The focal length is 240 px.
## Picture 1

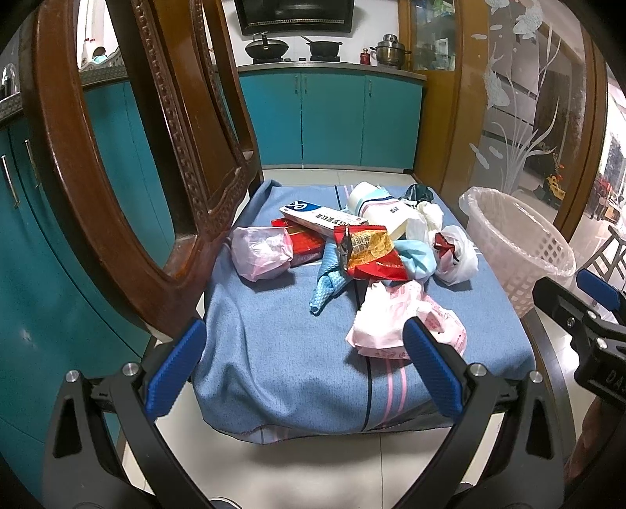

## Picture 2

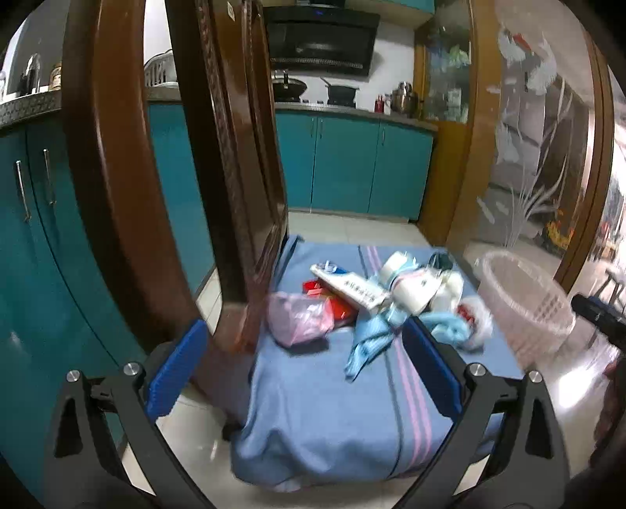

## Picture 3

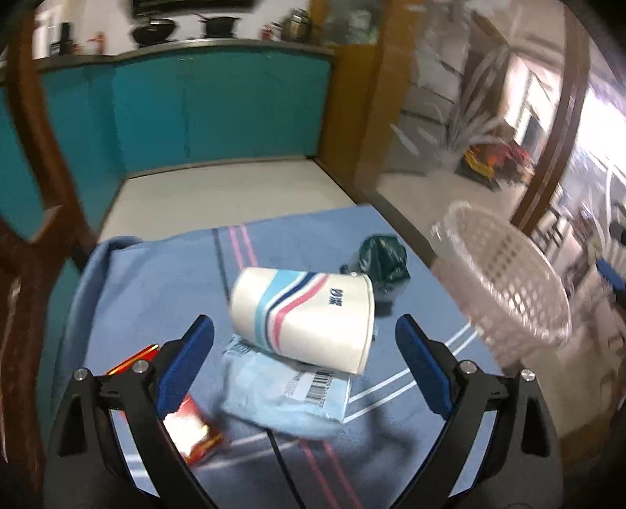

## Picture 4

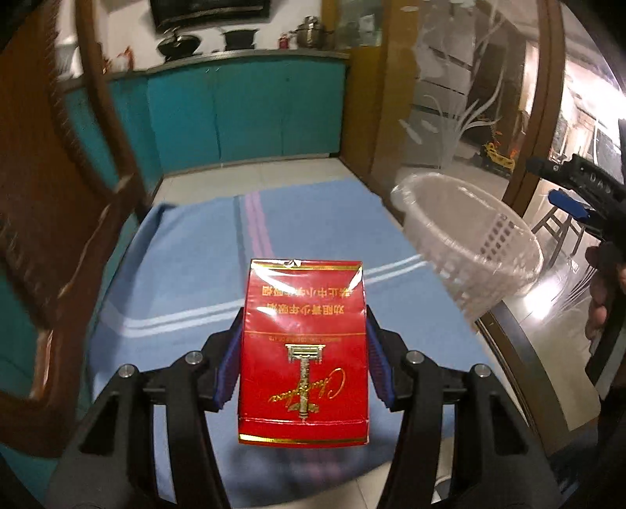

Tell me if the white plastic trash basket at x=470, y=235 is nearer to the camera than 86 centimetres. Yes
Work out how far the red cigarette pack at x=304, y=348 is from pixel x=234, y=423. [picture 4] 12.6 centimetres
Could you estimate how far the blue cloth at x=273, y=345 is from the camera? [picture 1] 23.5 centimetres
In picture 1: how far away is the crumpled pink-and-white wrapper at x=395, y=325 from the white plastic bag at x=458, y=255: 14.6 centimetres
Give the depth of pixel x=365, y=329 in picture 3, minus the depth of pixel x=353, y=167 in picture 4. -140.2 centimetres
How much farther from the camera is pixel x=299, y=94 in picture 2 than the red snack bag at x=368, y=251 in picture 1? 125.2 centimetres
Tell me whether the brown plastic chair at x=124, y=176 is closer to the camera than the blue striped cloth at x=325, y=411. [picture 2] Yes
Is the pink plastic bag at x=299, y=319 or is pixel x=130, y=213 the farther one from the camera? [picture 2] The pink plastic bag at x=299, y=319
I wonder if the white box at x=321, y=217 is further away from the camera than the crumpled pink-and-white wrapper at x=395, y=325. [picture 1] Yes
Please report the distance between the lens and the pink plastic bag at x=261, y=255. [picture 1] 27.6 centimetres
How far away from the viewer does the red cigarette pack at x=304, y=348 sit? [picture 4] 9.7 centimetres
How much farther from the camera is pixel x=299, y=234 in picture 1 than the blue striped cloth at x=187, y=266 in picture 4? 6.2 centimetres
